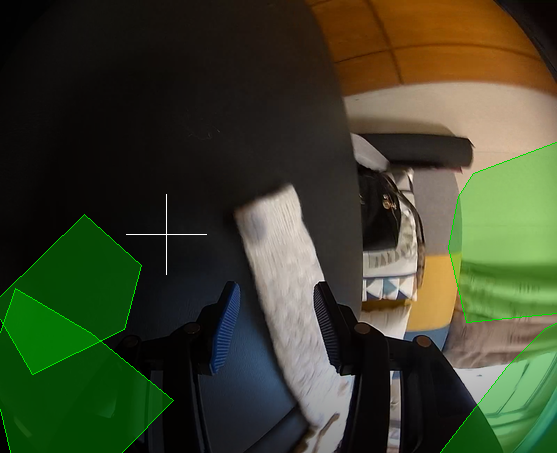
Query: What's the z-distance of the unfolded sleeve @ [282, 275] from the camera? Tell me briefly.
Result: Close to 21.5 centimeters.
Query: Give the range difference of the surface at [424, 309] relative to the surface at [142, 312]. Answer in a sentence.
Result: The gap is 66.4 centimeters.
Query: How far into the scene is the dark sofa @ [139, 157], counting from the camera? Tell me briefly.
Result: Approximately 11.3 centimeters.
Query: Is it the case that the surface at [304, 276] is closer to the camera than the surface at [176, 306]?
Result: no
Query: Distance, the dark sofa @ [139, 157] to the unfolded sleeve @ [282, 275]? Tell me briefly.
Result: roughly 16.9 centimeters
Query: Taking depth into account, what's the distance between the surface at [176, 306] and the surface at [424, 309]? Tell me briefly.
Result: ~105.5 centimeters
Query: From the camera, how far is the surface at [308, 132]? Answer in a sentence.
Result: That's 27.5 centimeters.
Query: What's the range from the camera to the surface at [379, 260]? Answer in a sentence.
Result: The depth is 74.2 centimeters.
